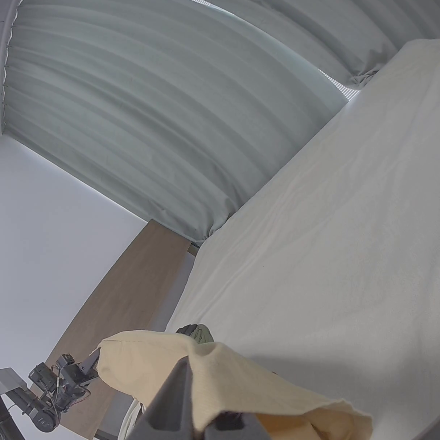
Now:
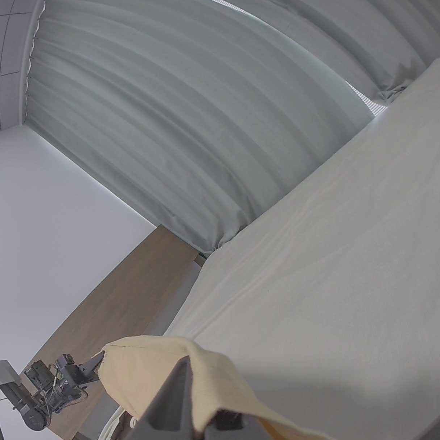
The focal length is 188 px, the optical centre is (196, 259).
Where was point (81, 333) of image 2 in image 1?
[88, 332]
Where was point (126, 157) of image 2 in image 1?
[112, 157]
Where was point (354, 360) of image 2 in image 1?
[342, 308]
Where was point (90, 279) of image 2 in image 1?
[90, 279]
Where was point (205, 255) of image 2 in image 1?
[197, 244]
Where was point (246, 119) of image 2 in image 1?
[227, 111]
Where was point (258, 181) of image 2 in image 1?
[243, 169]
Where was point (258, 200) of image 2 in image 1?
[244, 187]
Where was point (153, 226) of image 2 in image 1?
[145, 221]
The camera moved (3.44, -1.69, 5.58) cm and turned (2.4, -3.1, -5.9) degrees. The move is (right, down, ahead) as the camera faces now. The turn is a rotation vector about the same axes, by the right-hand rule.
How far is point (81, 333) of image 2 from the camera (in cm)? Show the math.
Same point in image 1: (88, 332)
Lens distortion: too large to triangulate
Estimated depth ~ 87.1 cm
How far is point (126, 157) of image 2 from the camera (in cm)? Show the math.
Same point in image 1: (112, 157)
Lens distortion: too large to triangulate
Estimated depth ~ 123.5 cm
